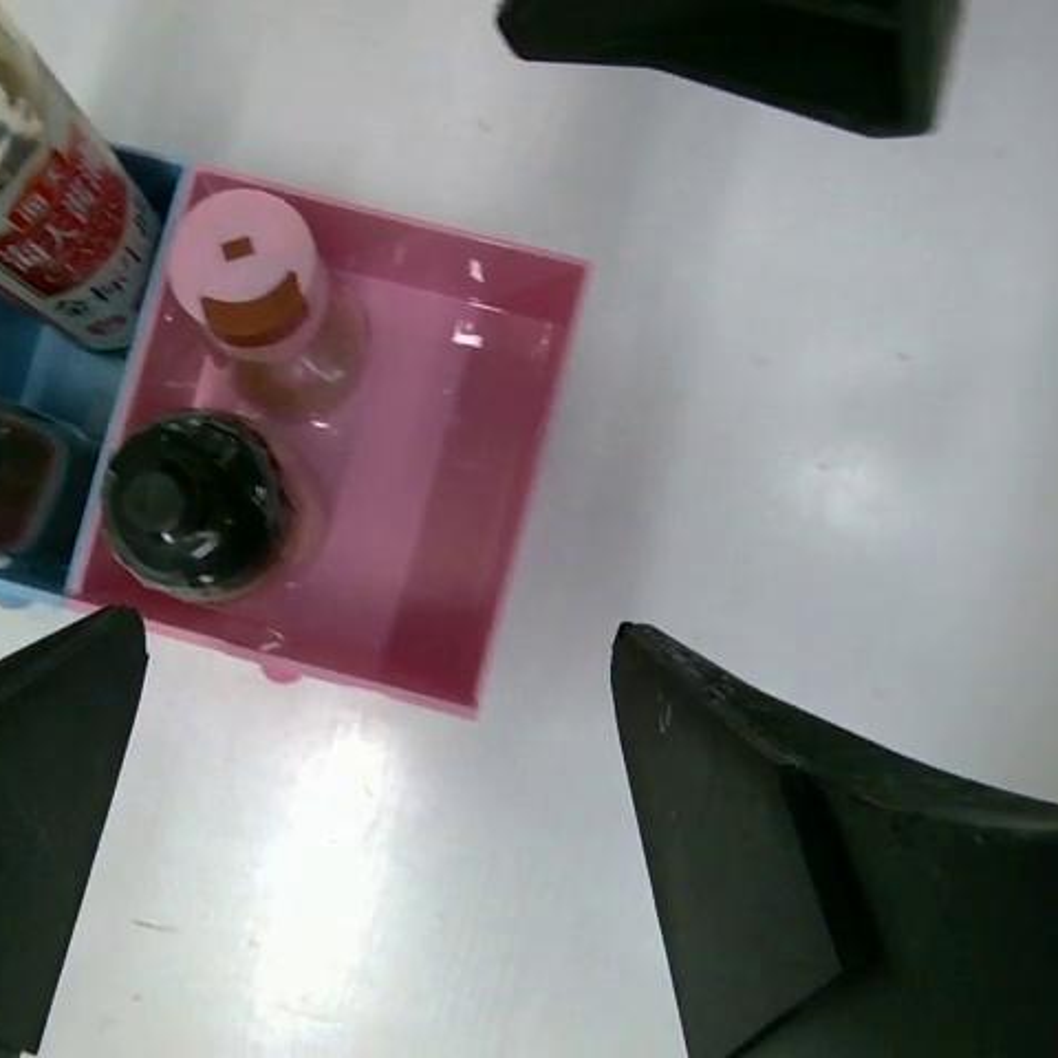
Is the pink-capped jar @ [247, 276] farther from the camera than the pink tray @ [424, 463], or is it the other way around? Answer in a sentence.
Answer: Given the pink-capped jar @ [247, 276] and the pink tray @ [424, 463], the farther one from the lens is the pink tray.
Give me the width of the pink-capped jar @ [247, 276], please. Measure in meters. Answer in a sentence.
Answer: The pink-capped jar @ [247, 276] is approximately 0.044 m in width.
